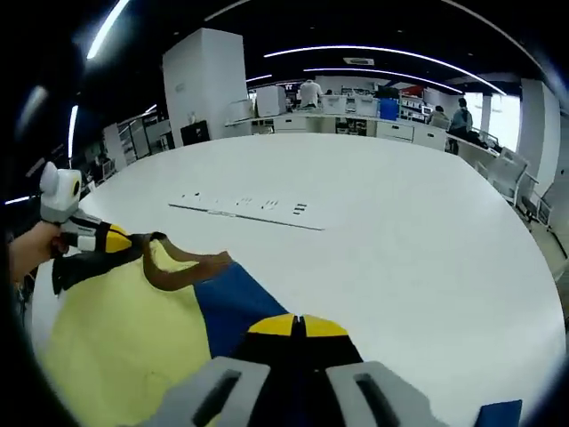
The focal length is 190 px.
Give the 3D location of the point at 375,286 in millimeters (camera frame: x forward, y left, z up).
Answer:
(141, -68, -50)

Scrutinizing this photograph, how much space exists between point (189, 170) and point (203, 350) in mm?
508

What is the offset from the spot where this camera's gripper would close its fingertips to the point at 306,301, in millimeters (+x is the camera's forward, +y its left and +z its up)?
(11, 2, -2)

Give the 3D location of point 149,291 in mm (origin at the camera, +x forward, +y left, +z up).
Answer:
(140, 145, -65)

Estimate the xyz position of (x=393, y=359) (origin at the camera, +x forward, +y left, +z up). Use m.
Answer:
(0.090, -0.067, -0.090)

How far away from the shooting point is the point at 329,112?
1736 mm

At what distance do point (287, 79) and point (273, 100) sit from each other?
14.728ft

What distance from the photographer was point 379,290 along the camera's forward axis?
0.138 meters

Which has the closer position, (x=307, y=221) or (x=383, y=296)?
(x=383, y=296)

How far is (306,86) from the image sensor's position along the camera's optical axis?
129.47 inches

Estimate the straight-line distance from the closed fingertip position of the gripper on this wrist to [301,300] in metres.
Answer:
0.013

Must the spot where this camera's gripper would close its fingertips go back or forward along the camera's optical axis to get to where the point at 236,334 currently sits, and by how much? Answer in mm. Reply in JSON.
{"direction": "back", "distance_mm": 20}

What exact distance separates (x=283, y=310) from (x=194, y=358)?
0.077 metres

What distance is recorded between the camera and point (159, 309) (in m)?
0.125

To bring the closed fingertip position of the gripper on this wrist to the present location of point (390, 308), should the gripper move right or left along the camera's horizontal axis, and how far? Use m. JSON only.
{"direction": "right", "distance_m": 0.064}

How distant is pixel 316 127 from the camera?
215.1cm

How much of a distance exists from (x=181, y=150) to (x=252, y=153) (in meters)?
0.627

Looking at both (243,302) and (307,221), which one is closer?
(243,302)

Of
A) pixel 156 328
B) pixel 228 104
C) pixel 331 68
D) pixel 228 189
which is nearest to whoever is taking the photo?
pixel 156 328

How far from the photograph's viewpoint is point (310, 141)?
572 millimetres

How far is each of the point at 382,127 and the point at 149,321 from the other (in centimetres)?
207.3

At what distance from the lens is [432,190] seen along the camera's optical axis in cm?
27.0

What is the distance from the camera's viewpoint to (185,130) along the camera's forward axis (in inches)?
80.05

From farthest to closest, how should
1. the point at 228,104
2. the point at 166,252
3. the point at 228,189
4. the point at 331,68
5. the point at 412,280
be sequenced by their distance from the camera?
the point at 331,68, the point at 228,104, the point at 228,189, the point at 166,252, the point at 412,280

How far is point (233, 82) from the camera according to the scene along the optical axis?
7.186 ft

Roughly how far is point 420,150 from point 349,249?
22.24 inches

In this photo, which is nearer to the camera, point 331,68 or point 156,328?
point 156,328
